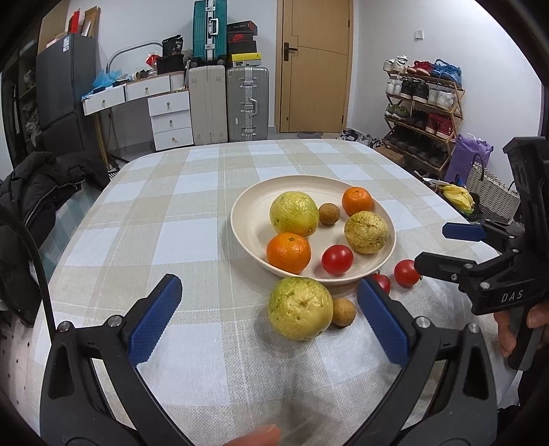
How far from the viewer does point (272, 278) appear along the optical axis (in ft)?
0.770

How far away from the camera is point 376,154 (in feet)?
2.030

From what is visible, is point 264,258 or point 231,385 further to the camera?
point 264,258

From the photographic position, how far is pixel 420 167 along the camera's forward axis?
1572 mm

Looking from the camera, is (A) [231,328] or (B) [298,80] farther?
(B) [298,80]

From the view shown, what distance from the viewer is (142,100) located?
1792mm

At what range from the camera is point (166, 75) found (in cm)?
137.9

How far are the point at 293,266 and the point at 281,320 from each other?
7.0 cm

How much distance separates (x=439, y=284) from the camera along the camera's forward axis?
20.6 centimetres

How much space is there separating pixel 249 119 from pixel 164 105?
82.3cm

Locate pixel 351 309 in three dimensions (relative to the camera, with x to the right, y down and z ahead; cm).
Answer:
(7.8, 8.9, 17.4)

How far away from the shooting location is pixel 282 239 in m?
0.223

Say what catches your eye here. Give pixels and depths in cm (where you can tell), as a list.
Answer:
- cream plate (254,202): 32.9 cm
- shoe rack (422,113): 138.0 cm
- basket (491,192)
- green-yellow guava (299,307): 14.9 cm
- brown longan (343,311): 17.1 cm

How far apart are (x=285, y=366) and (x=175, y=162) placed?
1.734 feet

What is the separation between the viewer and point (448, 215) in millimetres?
336

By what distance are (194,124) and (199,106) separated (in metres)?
0.179

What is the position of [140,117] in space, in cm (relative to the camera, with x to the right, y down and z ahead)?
(-148.7, -113.4, 191.4)

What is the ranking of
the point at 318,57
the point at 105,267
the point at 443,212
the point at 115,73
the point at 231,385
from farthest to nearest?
1. the point at 318,57
2. the point at 115,73
3. the point at 443,212
4. the point at 105,267
5. the point at 231,385
